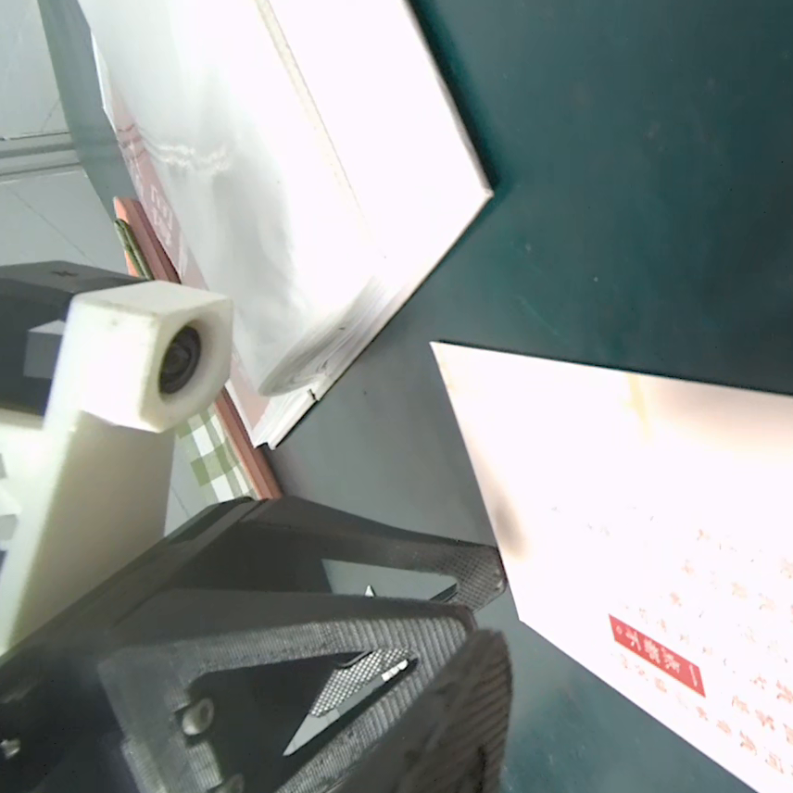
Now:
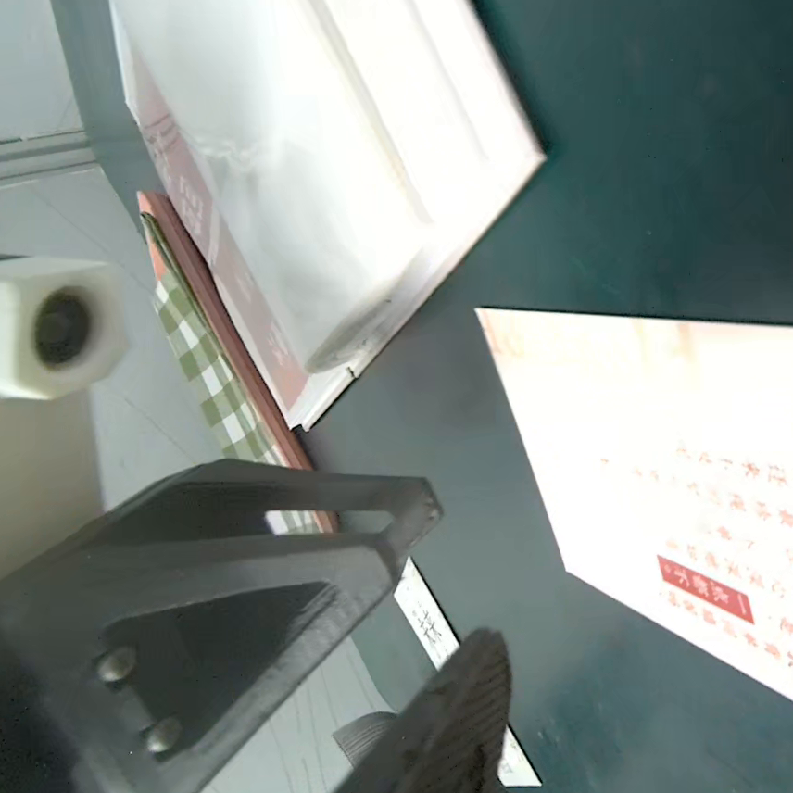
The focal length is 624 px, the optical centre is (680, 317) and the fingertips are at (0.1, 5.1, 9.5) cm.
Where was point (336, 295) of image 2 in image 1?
[294, 318]
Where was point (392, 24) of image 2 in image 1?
[344, 46]
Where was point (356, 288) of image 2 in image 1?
[312, 313]
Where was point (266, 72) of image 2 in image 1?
[226, 87]
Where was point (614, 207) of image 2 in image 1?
[562, 249]
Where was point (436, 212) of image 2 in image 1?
[386, 244]
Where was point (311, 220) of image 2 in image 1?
[272, 240]
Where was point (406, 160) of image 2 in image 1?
[357, 186]
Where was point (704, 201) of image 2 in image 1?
[651, 250]
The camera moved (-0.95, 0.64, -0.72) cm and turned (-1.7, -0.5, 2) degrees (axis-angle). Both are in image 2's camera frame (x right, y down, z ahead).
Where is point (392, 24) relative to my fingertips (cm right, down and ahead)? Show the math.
Match in image 1: (344, 46)
Lens distortion: small
With the camera's turn undone = (344, 46) rotated by (1.7, 0.5, -2) degrees = (337, 37)
Disparity in x = 337 - 392 = -55 px
Pixels from centre = 337 - 680 = -343 px
Depth = (focal length * move right - pixels from centre * move ahead) / disparity = (624 * (-0.95) - (-343) * (-0.72)) / (-55) = (-592.8 - 246.96) / (-55) = -839.76 / (-55) = 15.3 cm
Right of the camera ≈ -7.1 cm
Down from the camera ≈ -6.7 cm
Offset = (right, down, depth) - fingertips = (-7.1, -6.7, 15.3) - (0.1, 5.1, 9.5) = (-7.2, -11.8, 5.8) cm
Is that point where the fingertips would close? no
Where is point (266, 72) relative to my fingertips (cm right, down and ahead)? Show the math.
Match in image 1: (226, 87)
Lens distortion: small
With the camera's turn undone = (226, 87) rotated by (1.7, 0.5, -2) degrees = (221, 83)
Disparity in x = 221 - 266 = -45 px
Pixels from centre = 221 - 680 = -459 px
Depth = (focal length * move right - pixels from centre * move ahead) / disparity = (624 * (-0.95) - (-459) * (-0.72)) / (-45) = (-592.8 - 330.48) / (-45) = -923.28 / (-45) = 20.5 cm
Right of the camera ≈ -13.6 cm
Down from the camera ≈ -7.5 cm
Offset = (right, down, depth) - fingertips = (-13.6, -7.5, 20.5) - (0.1, 5.1, 9.5) = (-13.7, -12.6, 11.0) cm
Is that point where the fingertips would close? no
